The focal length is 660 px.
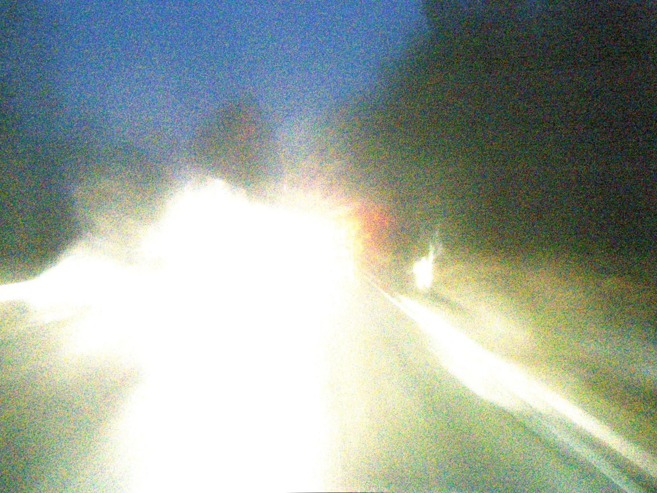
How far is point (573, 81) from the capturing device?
2004cm

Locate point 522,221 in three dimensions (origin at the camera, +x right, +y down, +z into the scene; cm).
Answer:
(697, -85, 2365)

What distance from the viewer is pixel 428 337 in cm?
1013

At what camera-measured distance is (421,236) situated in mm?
19171

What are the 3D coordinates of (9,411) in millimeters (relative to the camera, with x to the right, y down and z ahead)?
(-2779, 1373, 5825)

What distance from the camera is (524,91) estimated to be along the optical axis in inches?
821

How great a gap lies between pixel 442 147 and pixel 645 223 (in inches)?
860

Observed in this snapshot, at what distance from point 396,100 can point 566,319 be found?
25.8 meters

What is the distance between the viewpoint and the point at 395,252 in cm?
1933

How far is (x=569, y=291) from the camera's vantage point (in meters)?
16.0

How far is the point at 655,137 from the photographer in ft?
44.3

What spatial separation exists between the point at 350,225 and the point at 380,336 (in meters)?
20.8

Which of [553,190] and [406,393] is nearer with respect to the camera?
[406,393]

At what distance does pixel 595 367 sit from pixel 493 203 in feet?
64.4

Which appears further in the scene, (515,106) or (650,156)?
(515,106)

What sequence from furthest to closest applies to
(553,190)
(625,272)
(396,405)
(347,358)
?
(553,190) → (625,272) → (347,358) → (396,405)

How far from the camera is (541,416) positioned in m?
6.05

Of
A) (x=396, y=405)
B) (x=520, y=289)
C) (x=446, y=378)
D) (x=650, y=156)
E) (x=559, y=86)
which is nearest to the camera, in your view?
(x=396, y=405)

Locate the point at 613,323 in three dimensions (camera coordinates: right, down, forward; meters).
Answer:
(4.92, 1.27, 11.39)

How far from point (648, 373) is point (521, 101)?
59.4ft

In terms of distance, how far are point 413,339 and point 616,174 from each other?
985 cm

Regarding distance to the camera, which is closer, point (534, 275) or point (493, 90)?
point (534, 275)

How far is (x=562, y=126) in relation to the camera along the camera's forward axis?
21.0 m
